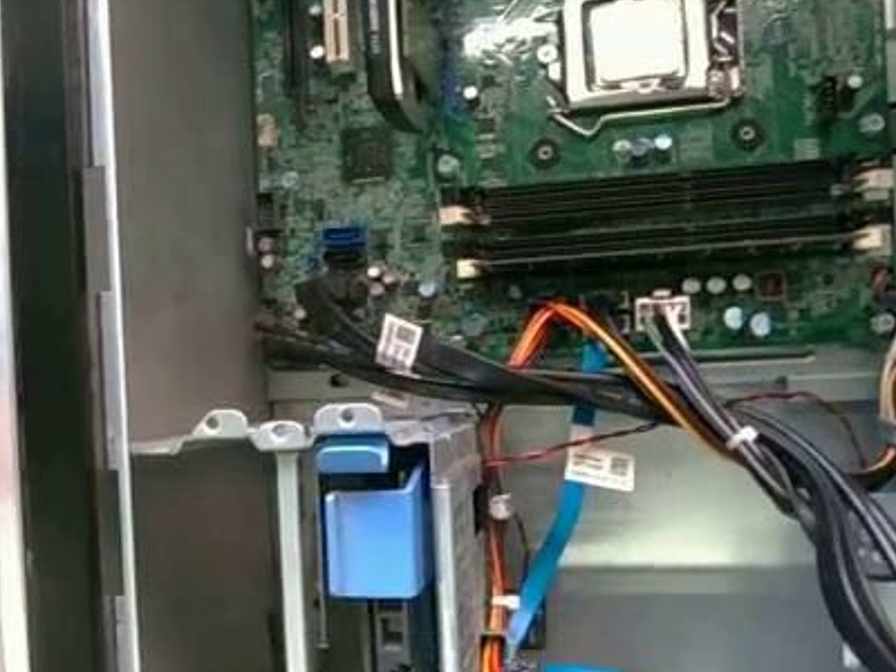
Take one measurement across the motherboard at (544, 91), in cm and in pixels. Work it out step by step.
Real size: about 24.4 cm
Endpoints: (256, 91), (888, 91)
Apparent size = 888 - 256 = 632 px
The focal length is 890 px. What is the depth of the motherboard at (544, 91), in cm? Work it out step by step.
Depth = focal length * real size / apparent size = 890 * 24.4 / 632 = 34.4 cm
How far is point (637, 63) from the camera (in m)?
0.334
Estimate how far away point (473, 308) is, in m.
0.352
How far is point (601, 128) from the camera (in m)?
0.341
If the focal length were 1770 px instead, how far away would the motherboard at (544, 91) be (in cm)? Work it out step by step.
Depth = focal length * real size / apparent size = 1770 * 24.4 / 632 = 68.3 cm
